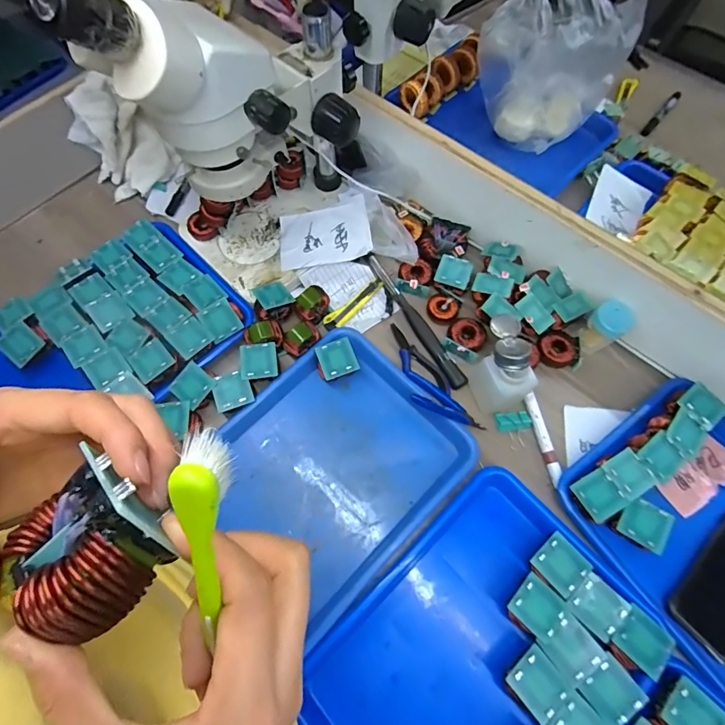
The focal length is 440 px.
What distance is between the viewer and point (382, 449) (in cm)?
56.1

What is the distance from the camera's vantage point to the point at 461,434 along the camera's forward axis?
535 millimetres

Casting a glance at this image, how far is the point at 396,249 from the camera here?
2.008ft

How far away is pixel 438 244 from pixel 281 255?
23.3 cm

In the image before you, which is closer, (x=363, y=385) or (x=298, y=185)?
(x=363, y=385)

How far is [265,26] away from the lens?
0.727 m

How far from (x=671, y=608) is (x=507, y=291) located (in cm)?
40.2

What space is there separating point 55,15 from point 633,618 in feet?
2.272

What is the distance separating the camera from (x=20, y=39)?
47.15 inches

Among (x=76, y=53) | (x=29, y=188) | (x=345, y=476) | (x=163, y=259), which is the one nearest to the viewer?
(x=76, y=53)

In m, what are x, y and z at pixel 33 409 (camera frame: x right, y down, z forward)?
(-0.124, 0.017, 0.164)

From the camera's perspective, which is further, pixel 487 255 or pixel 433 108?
pixel 433 108

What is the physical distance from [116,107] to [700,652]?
1.004m

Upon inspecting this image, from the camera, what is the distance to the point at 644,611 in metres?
0.457

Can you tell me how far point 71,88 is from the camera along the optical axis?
1.981 feet

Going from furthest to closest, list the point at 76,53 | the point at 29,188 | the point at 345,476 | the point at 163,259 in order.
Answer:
the point at 29,188 > the point at 163,259 > the point at 345,476 > the point at 76,53

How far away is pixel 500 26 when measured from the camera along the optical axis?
0.656m

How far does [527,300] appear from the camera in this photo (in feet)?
1.888

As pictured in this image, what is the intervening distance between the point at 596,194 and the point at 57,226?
0.869 meters

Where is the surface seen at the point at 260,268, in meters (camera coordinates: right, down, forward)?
(-0.148, -0.137, 0.625)

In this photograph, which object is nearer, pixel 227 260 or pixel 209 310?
pixel 209 310

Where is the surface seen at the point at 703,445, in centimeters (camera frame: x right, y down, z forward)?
(43.0, 10.3, 55.8)

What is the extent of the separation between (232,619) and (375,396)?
0.449 m
